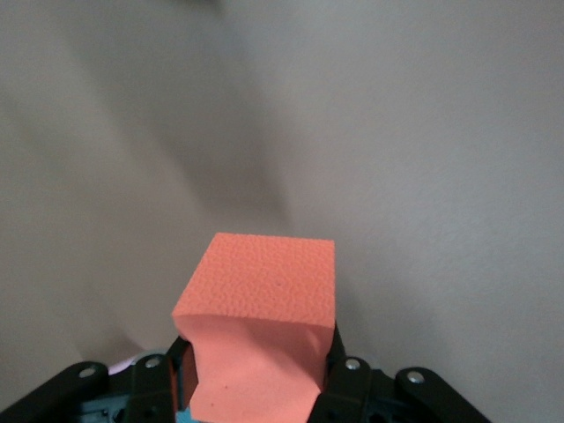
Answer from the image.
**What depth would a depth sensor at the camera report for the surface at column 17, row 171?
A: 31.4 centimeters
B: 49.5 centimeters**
A

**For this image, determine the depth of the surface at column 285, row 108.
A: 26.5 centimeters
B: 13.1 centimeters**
A

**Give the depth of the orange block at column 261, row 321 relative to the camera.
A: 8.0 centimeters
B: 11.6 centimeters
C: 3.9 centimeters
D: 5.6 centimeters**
B

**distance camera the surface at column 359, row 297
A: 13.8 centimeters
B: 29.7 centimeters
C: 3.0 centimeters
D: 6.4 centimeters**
B

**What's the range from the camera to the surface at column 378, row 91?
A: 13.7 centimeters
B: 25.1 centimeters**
B

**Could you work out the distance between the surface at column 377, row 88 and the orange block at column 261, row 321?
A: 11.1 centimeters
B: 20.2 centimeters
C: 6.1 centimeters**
B

